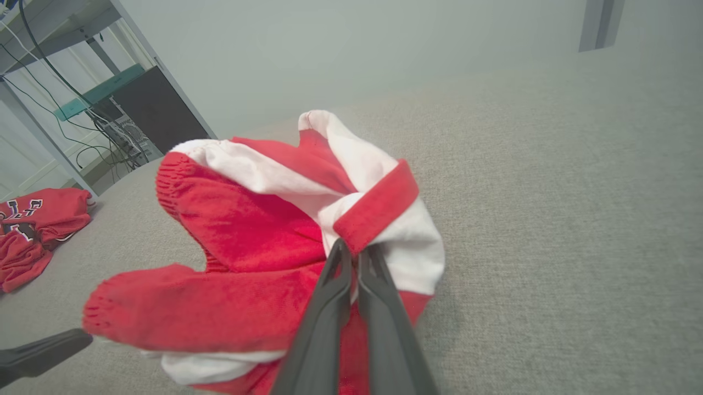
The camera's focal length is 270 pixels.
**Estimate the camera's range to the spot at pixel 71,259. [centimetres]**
The spot at pixel 71,259 sits about 31.7 centimetres away.

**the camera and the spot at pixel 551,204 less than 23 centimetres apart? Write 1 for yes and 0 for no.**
1

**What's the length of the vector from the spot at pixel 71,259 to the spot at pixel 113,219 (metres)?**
About 0.064 metres, straight-line.

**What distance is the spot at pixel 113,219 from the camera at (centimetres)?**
I'd say 34.6 centimetres.

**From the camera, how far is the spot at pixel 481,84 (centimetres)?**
That's 28.1 centimetres.

